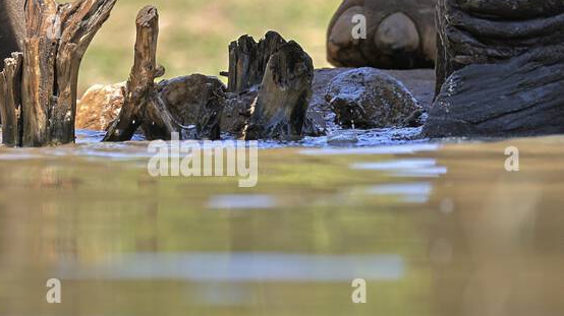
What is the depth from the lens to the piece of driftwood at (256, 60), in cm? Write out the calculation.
Opposite edges: (273, 30), (235, 93)
Real size parallel to the image plane ~ 15.9 cm
Size in pixels = sqrt((273 - 235)**2 + (93 - 30)**2) = 74 px
Focal length ~ 4610 px
Depth = focal length * real size / size in pixels = 4610 * 15.9 / 74 = 990.5 cm
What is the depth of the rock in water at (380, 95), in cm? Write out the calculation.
Opposite edges: (327, 106), (418, 101)
Real size parallel to the image plane ~ 20.1 cm
Size in pixels = sqrt((418 - 327)**2 + (106 - 101)**2) = 91 px
Depth = focal length * real size / size in pixels = 4610 * 20.1 / 91 = 1018.3 cm
